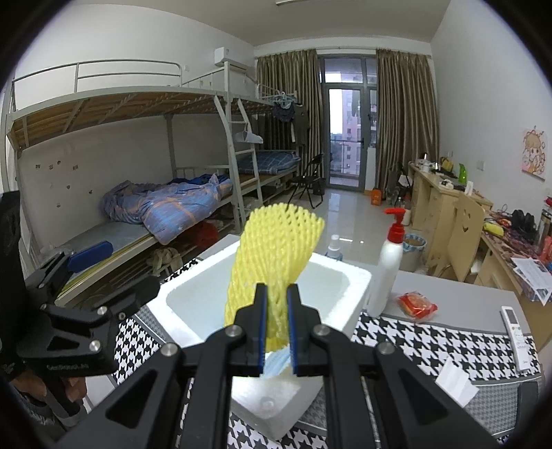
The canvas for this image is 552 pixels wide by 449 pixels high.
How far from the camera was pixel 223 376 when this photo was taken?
0.05 m

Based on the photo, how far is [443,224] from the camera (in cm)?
132.6

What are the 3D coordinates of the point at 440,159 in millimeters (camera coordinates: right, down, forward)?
(2230, -1029, 2091)

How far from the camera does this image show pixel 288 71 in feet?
10.03

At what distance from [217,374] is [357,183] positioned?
13.396ft

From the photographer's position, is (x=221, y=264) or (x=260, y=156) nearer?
(x=221, y=264)

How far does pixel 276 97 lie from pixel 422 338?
10.667ft

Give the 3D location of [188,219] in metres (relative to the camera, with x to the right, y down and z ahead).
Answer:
(-0.610, -0.109, 1.376)

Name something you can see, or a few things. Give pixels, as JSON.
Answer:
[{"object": "dorm-room table", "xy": [459, 301]}]

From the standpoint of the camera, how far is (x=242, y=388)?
10.8 cm

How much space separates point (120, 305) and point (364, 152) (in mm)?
3960

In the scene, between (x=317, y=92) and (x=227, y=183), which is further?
(x=317, y=92)

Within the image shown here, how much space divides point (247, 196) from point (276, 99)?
1.52m

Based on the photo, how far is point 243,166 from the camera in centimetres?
312.4

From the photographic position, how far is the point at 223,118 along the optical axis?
63.56 inches

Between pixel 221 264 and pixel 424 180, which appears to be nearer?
pixel 221 264

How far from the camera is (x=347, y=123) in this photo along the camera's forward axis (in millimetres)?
3296

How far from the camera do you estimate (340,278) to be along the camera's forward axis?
219 millimetres
